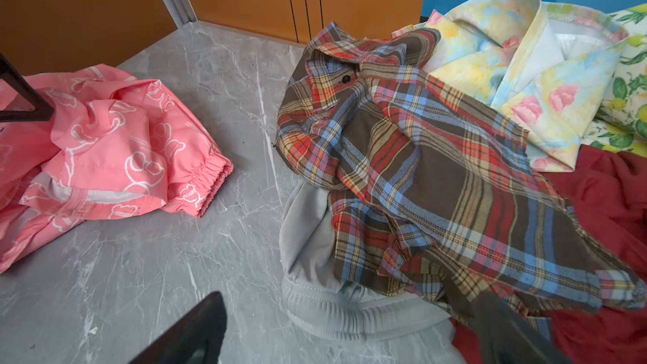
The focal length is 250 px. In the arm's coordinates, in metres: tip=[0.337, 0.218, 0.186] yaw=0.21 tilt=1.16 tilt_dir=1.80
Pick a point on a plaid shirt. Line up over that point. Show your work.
Plaid shirt: at (419, 159)
Going straight down, the gripper lands at: (356, 351)
Gap right in the picture ≈ 0.056 m
Gap up in the picture ≈ 0.110 m
Picture right, in the arm's axes = (cos(yaw), sin(yaw)) = (cos(0.21), sin(0.21)) = (0.978, 0.208)
Picture up, in the arm's axes = (-sin(yaw), cos(yaw)) = (-0.208, 0.978)
Move = gap right × picture right + gap up × picture up = 0.056 × (0.978, 0.208) + 0.110 × (-0.208, 0.978) = (0.032, 0.119) m
Target = tip + move = (0.337, 0.218) + (0.032, 0.119) = (0.369, 0.337) m
Length of the move = √(0.032² + 0.119²) = 0.123 m
Lined up before moving (within 0.02 m)? 0.123 ≥ 0.02, so no
